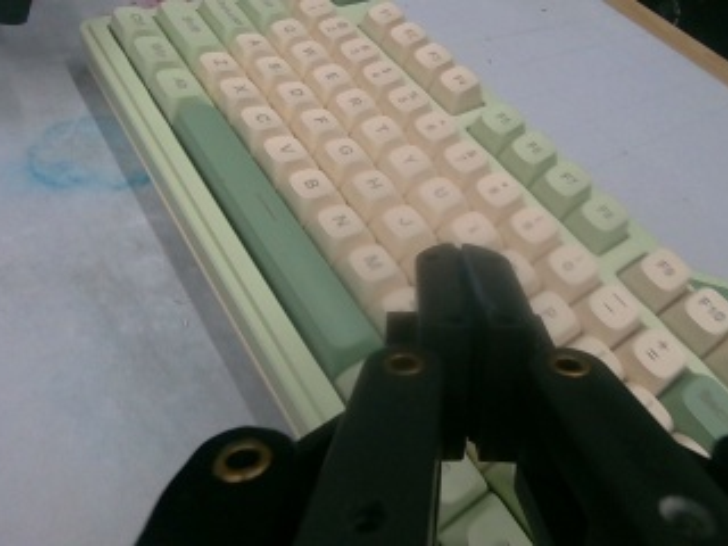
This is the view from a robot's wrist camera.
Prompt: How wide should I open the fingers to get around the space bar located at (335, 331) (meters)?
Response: 0.017

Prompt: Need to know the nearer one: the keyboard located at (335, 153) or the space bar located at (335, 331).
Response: space bar

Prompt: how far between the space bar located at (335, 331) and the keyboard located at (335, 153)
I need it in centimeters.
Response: 7.2

